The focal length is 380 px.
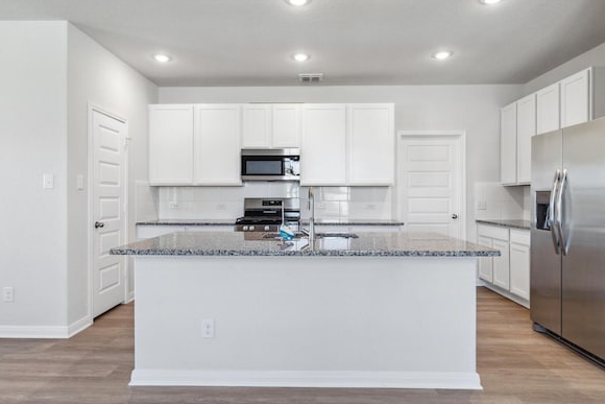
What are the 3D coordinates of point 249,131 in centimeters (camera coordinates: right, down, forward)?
(-63, -84, 452)

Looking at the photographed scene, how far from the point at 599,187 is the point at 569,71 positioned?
2.12m

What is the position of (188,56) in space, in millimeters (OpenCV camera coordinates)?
(-1152, -1459, 3845)

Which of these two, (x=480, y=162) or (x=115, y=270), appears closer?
(x=115, y=270)

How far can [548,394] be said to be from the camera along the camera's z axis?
2.20m

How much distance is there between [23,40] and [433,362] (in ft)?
12.7

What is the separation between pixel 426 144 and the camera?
4.91m

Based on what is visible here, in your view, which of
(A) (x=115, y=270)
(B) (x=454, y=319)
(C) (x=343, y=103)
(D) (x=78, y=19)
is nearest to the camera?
(B) (x=454, y=319)

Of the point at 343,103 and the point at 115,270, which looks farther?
the point at 343,103

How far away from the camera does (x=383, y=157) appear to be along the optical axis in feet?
14.6

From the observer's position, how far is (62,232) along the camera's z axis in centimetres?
306

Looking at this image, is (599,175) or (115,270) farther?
(115,270)

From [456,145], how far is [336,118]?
164cm

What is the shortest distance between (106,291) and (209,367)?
1952mm

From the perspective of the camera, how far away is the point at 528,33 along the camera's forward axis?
3.34m

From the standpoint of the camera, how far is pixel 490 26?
3200 millimetres

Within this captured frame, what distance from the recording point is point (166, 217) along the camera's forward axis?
16.0ft

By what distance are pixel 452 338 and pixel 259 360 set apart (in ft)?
3.77

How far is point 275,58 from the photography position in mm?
3903

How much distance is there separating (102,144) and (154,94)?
148cm

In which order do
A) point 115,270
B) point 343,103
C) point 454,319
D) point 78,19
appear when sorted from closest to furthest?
point 454,319
point 78,19
point 115,270
point 343,103

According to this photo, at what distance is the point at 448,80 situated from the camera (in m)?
4.67

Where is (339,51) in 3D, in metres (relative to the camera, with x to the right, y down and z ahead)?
(0.36, -1.45, 3.72)
